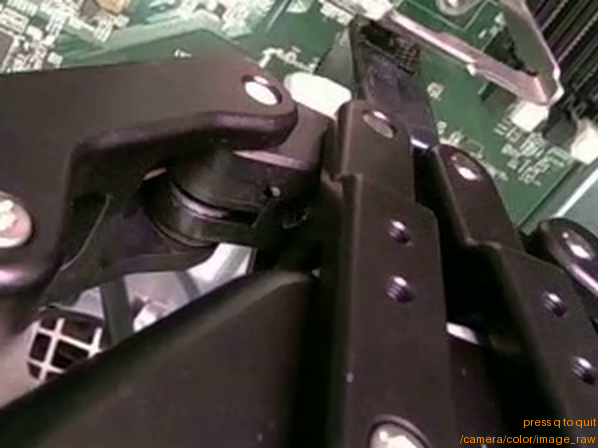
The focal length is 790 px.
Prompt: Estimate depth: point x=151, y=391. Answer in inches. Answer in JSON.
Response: {"answer_in": 3}

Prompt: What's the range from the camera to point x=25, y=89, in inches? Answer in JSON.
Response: {"answer_in": 4}

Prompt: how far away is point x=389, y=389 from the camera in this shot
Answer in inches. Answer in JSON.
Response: {"answer_in": 3}

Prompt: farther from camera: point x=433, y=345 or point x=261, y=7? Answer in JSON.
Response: {"answer": "point x=261, y=7"}

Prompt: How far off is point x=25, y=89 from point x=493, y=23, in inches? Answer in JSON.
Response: {"answer_in": 6}

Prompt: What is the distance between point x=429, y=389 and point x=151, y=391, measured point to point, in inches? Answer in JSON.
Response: {"answer_in": 1}

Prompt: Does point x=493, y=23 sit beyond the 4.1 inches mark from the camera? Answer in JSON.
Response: {"answer": true}

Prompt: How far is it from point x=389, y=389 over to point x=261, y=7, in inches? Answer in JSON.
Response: {"answer_in": 6}

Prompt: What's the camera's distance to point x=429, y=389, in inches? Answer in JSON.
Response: {"answer_in": 3}

